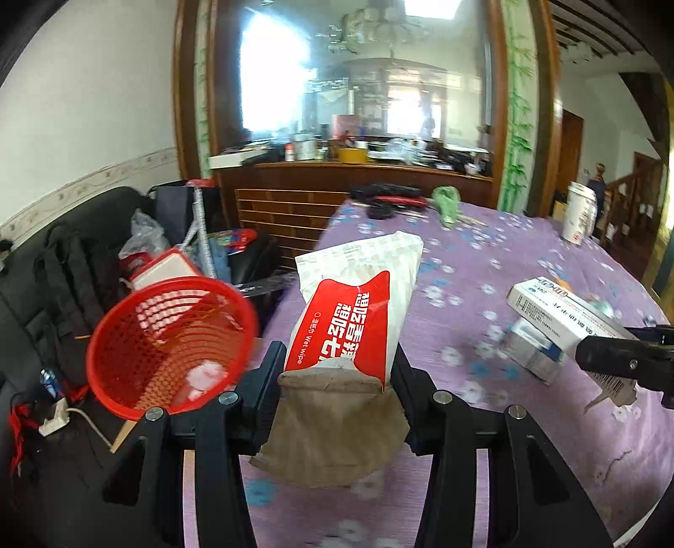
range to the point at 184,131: 102.8 cm.
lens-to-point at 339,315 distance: 10.5 cm.
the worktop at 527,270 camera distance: 40.1 cm.
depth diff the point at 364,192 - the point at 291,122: -38.3 cm.
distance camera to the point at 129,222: 81.8 cm.
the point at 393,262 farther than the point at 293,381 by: 3.6 cm.
